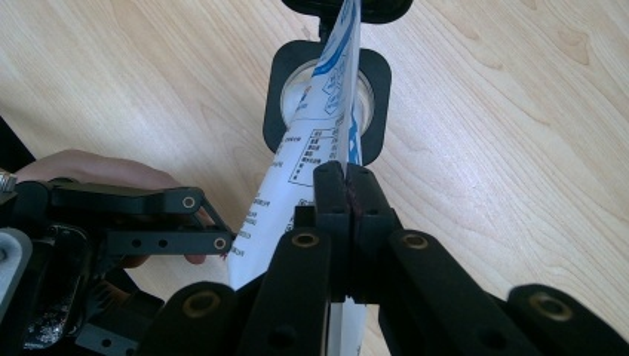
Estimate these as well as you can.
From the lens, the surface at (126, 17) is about 27.6 centimeters away.
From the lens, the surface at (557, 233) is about 27.8 centimeters away.
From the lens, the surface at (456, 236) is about 27.6 centimeters away.
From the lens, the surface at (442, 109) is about 27.8 centimeters away.
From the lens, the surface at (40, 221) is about 11.6 centimeters away.
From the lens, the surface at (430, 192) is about 27.7 centimeters away.
